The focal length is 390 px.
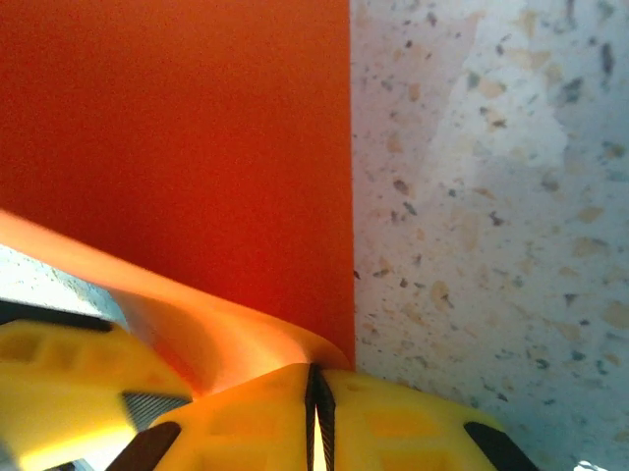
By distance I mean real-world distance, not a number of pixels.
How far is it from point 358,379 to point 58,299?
0.173m

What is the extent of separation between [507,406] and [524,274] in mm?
26

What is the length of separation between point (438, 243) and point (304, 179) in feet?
0.084

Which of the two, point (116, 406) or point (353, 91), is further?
point (116, 406)

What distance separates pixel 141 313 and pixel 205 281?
7.4 cm

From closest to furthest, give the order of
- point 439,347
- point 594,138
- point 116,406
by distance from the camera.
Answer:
point 594,138 < point 439,347 < point 116,406

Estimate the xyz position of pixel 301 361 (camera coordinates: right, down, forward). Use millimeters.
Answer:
(-4, 29, 92)

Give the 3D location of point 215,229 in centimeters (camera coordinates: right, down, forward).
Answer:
(-1.9, -0.2, 7.3)

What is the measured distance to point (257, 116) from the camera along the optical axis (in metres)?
0.065

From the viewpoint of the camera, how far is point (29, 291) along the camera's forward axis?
21.1cm

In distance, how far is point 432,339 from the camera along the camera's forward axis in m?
0.069

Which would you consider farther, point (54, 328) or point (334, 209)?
point (54, 328)

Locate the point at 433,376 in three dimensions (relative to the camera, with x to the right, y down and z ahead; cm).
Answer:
(2.2, 2.6, 7.2)

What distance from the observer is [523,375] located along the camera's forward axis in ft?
0.202

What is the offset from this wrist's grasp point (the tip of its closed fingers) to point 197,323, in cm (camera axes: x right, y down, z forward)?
(-3.6, -1.0, 2.0)

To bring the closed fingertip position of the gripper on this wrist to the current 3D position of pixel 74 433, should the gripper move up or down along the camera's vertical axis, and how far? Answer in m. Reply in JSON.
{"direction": "down", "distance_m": 0.023}

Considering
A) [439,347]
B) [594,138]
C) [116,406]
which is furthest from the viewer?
[116,406]

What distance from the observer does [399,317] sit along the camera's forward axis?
71 mm

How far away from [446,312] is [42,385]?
0.104 metres

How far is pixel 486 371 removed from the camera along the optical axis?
65 millimetres

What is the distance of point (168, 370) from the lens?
12.3cm

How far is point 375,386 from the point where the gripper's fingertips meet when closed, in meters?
0.021

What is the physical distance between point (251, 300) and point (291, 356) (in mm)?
25

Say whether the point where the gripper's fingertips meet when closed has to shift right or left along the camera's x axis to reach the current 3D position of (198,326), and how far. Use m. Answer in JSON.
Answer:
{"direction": "left", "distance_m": 0.036}

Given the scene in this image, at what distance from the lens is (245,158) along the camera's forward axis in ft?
0.224

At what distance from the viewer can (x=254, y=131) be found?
2.61 inches
